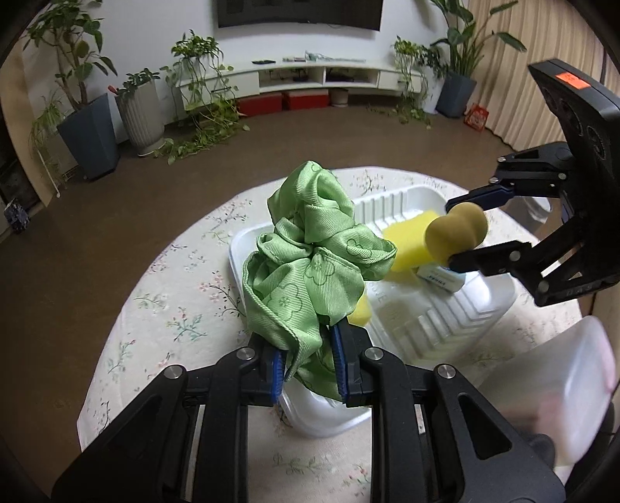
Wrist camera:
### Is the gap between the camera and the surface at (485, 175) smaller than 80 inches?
yes

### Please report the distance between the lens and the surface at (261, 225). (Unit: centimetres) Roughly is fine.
Roughly 24 centimetres from the viewpoint.

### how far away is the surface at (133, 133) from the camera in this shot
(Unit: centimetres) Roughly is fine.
The camera is 110 centimetres from the surface at (133, 133).

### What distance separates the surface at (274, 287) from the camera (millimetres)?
91 millimetres from the camera.

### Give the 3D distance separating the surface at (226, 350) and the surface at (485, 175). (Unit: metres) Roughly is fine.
Close to 1.86 metres.

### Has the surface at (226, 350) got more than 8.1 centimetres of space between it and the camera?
yes

